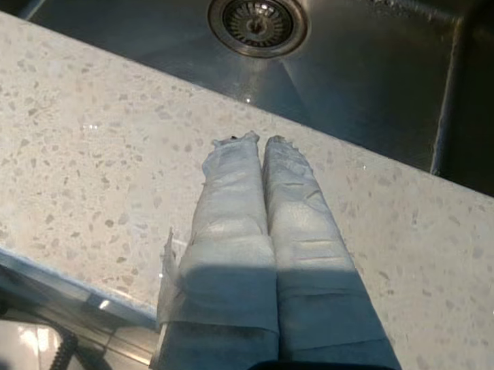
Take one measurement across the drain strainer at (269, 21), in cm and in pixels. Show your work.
Actual size: about 11.7 cm
Endpoints: (209, 21), (305, 21)
Size in the image = 305 - 209 = 96 px
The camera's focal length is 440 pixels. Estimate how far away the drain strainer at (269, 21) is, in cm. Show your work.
Distance = focal length * actual size / size in the image = 440 * 11.7 / 96 = 53.6 cm
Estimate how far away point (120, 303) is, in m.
0.152
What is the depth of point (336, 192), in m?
0.170
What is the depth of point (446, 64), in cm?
51.3
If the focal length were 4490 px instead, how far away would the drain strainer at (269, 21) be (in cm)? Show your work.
Distance = focal length * actual size / size in the image = 4490 * 11.7 / 96 = 547.2 cm
